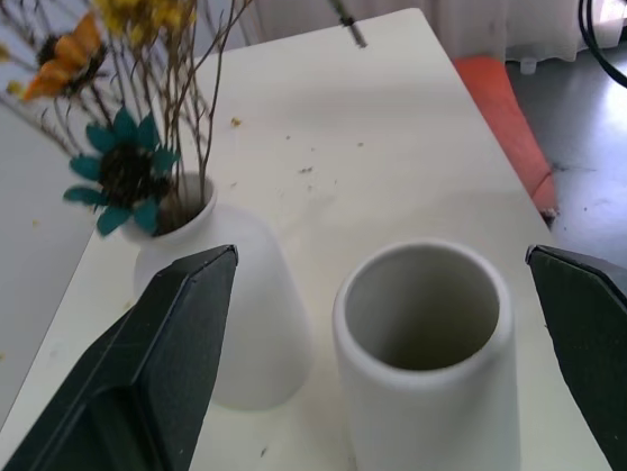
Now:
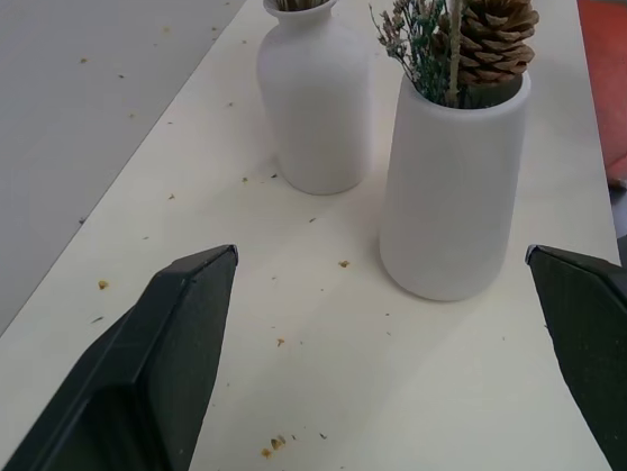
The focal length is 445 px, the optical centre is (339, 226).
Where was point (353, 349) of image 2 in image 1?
out of view
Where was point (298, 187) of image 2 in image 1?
[236, 403]
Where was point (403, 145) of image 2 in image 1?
[359, 392]
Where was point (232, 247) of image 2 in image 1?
on the gripper
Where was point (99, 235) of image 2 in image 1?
out of view
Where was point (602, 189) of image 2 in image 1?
hidden
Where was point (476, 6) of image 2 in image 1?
moved
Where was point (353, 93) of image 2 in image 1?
[271, 293]
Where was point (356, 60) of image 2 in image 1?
[263, 255]
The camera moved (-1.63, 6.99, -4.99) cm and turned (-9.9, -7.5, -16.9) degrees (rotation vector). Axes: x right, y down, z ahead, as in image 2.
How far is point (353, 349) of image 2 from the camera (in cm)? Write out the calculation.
Same point in image 1: out of view, so can't triangulate
Depth by eye ≈ 25.1 cm
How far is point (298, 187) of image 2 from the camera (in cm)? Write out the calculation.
Same point in image 1: (236, 403)
Lens distortion: small
Without the rotation = (236, 403) rotated by (9.9, 7.5, 16.9) degrees = (266, 290)
Disparity in y = 290 - 187 = 103 px
Pixels from centre = 290 - 226 = 64 px
Depth = (focal length · move down - pixels from centre · move ahead) / disparity = (445 · 6.99 - 64 · (-4.99)) / 103 = (3110.55 - (-319.36)) / 103 = 3429.91 / 103 = 33.3 cm
